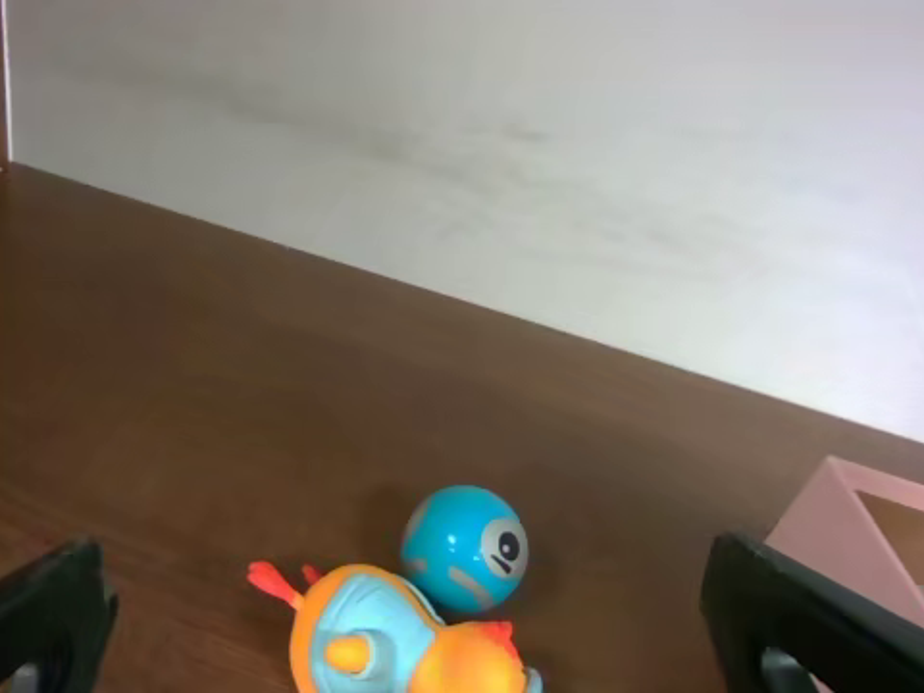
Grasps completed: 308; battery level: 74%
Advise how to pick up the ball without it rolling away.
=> Grip it gently from both sides.
Is the gripper currently to the right of the blue ball at pixel <466, 549>, so that it must move left? Format: JSON
=> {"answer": false}
Which direction along each gripper axis, and how far, to get the fingertips on the duck at pixel <395, 636>? Give it in millimeters. Roughly is fine. Format: JSON Positive means right and down and forward.
=> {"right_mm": -6, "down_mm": 123, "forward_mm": 88}
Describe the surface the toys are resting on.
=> The toys are on a dark brown, wood-like surface.
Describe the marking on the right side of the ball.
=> It has a cartoon eye with a dark pupil on a pale round patch.
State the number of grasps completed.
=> 308 grasps have been completed.
